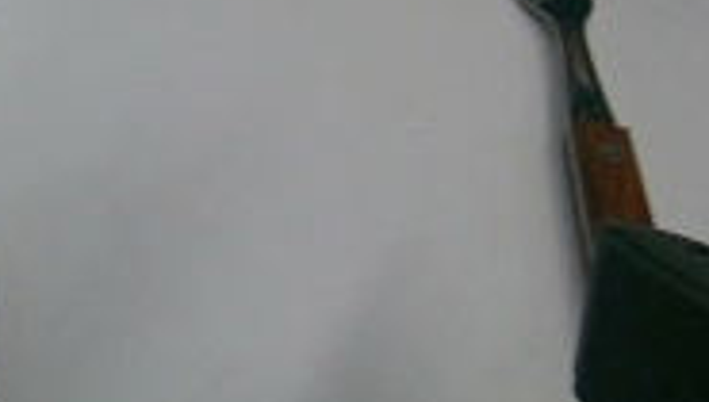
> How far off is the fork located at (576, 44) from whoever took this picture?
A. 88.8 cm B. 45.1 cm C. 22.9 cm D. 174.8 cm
C. 22.9 cm
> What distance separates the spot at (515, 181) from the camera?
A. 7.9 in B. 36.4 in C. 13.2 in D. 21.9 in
A. 7.9 in
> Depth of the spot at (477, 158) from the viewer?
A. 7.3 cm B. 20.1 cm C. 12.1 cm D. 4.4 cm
B. 20.1 cm
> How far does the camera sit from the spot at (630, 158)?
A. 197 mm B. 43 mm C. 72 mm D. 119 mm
A. 197 mm
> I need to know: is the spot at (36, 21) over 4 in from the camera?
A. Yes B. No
A. Yes
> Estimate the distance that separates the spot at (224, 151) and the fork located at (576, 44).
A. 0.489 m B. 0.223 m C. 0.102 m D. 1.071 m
C. 0.102 m
